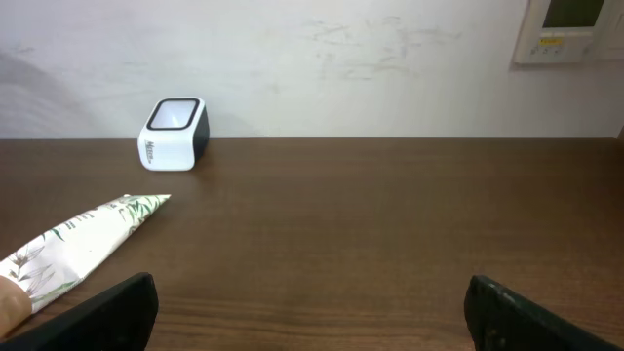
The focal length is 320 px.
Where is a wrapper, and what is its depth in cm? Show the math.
Location: (55, 261)
Edge pixels: (73, 219), (102, 260)
Size in the image = √((102 - 73)² + (260 - 219)²) = 50 px
Real size ≈ 5.3 cm
Distance from the camera = focal length · real size / size in the image = 320 · 5.3 / 50 = 33.9 cm
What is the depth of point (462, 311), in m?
0.288
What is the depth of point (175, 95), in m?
0.608
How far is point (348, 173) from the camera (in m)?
0.519
